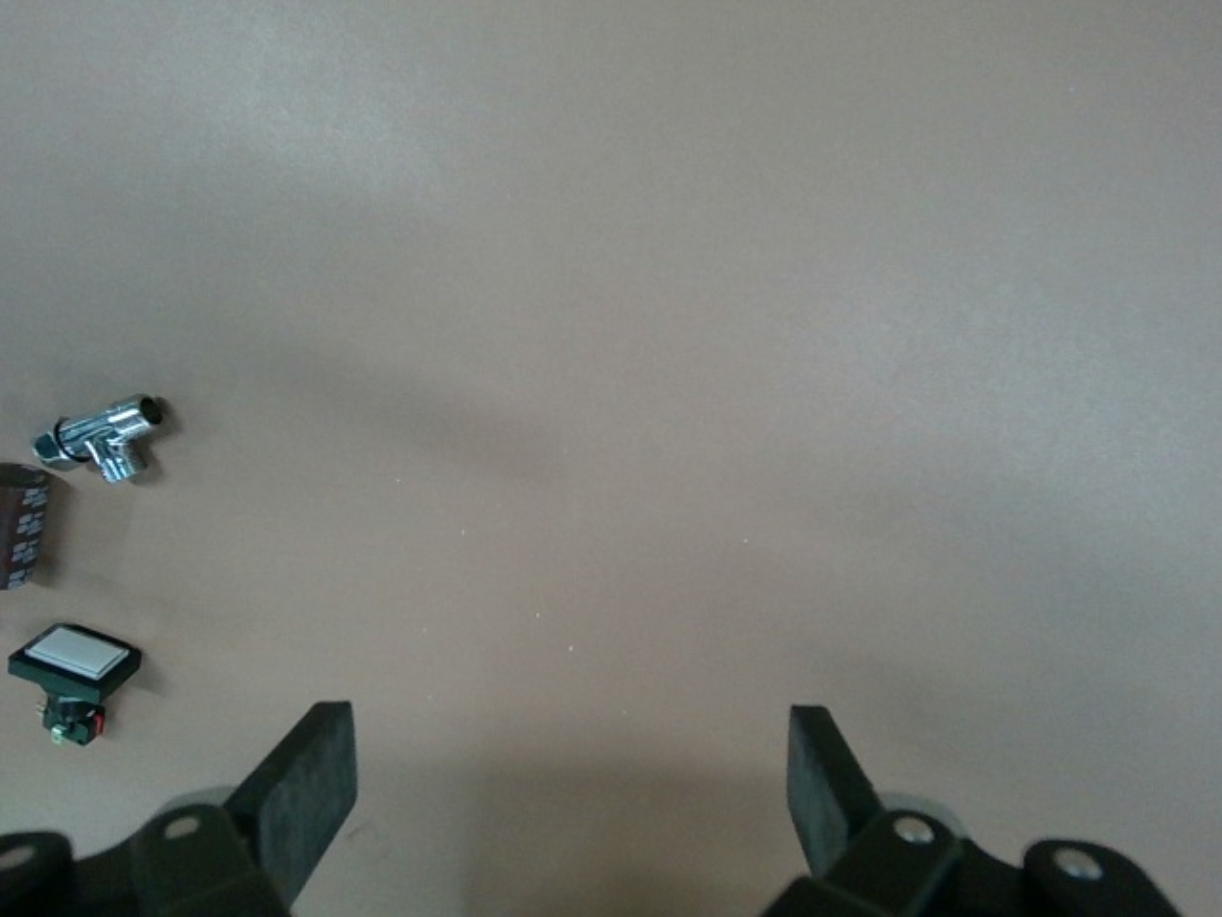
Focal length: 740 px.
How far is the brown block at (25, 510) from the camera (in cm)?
40.2
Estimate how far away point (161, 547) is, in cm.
39.6
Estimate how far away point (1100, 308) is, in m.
0.347
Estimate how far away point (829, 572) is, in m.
0.382
